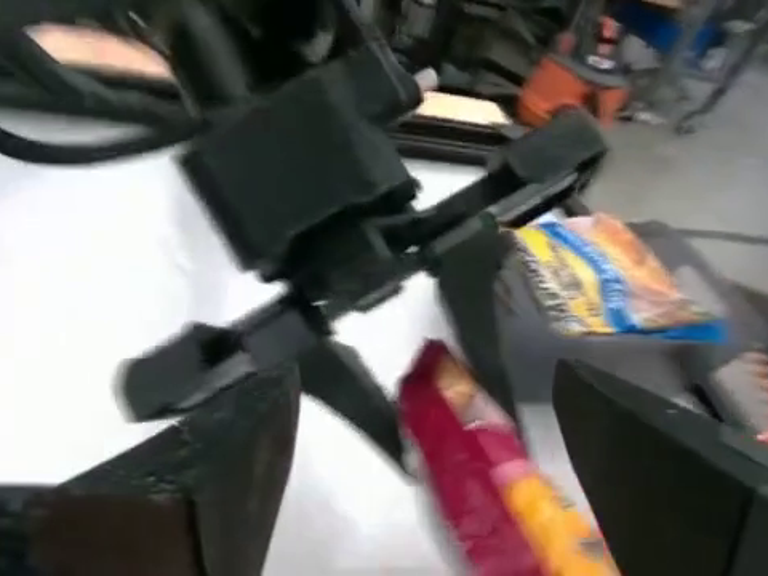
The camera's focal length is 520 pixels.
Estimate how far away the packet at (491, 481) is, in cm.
13.9
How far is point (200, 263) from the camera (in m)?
0.372
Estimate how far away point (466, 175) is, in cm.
56.4
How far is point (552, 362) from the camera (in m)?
0.331
